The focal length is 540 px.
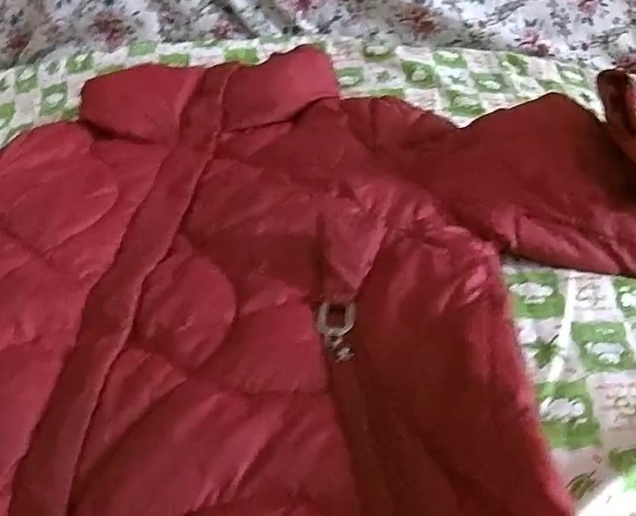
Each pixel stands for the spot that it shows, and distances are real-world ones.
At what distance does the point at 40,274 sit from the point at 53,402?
0.116 m

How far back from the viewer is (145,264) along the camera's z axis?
327 millimetres

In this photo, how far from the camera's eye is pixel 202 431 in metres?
0.216

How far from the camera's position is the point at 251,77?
507 millimetres

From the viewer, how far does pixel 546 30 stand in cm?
60.1

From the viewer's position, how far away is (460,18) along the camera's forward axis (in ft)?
1.939

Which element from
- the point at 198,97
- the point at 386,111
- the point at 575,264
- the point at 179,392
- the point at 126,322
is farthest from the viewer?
the point at 198,97

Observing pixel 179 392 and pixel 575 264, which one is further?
pixel 575 264

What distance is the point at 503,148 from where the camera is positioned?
375mm

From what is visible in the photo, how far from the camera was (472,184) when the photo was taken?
1.186 ft

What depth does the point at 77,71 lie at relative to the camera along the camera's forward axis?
608 mm

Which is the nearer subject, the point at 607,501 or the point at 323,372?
the point at 607,501

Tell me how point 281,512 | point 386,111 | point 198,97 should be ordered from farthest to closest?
point 198,97 > point 386,111 > point 281,512

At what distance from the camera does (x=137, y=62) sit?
23.78 inches

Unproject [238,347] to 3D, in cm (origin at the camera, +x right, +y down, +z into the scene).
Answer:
(-3.9, 4.4, 25.9)

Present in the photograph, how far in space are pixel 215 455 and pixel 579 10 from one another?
68.1 cm

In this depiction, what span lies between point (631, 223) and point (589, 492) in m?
0.206

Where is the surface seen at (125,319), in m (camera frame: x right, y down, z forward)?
(-0.108, 0.032, 0.289)

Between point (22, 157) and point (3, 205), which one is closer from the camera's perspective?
point (3, 205)

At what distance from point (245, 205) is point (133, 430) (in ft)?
0.589

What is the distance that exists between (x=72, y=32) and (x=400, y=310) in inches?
22.77

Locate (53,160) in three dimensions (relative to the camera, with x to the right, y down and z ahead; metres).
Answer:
(-0.241, -0.104, 0.457)

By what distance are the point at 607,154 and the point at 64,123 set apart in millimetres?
496
